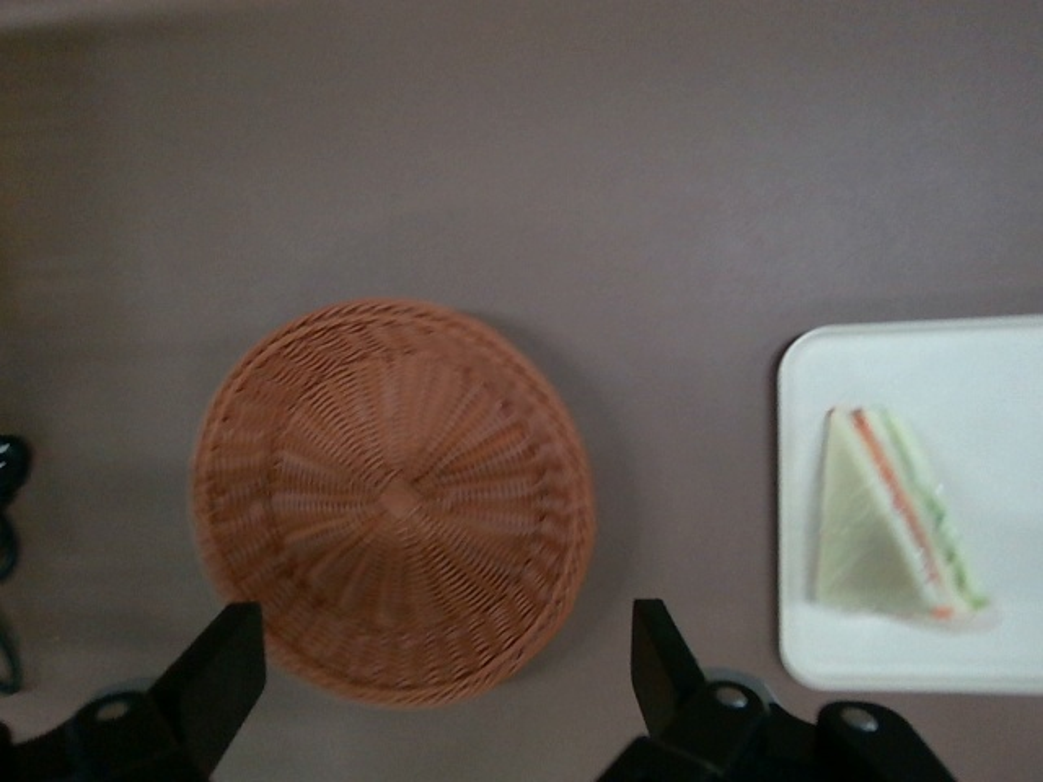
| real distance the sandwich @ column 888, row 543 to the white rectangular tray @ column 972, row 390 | 121 mm. |
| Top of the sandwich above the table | 32 mm. |
